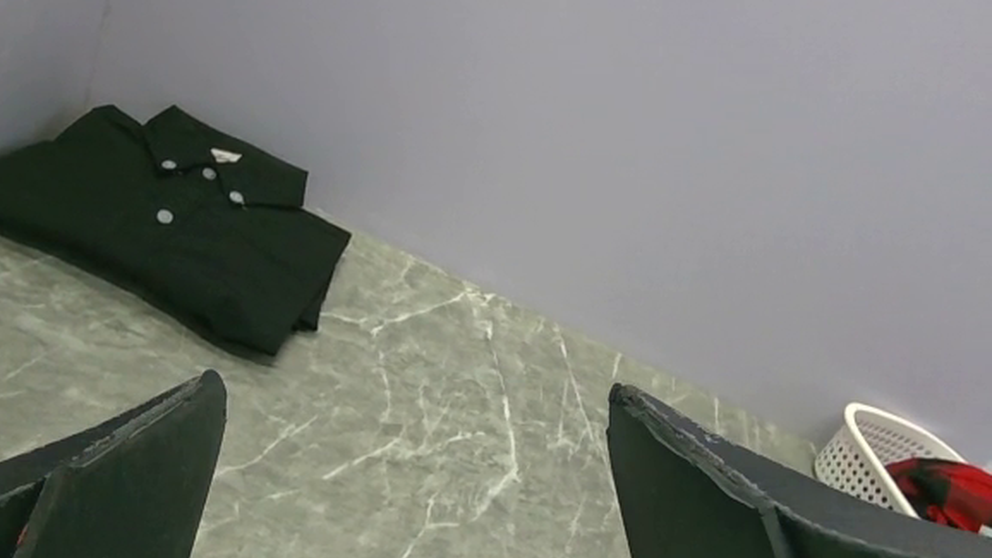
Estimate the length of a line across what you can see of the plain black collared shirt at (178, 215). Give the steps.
Real size ≈ 26.6 cm
Edges: (38, 144), (324, 289)
Apparent size = √((324 − 38)² + (289 − 144)²) = 321 px
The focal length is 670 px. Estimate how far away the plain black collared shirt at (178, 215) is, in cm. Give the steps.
Depth = focal length × real size ÷ apparent size = 670 × 26.6 ÷ 321 = 55.5 cm
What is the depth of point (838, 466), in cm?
79.3
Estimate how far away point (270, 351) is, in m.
0.519
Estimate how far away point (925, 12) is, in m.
0.593
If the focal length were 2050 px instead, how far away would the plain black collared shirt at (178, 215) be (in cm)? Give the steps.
Depth = focal length × real size ÷ apparent size = 2050 × 26.6 ÷ 321 = 169.9 cm
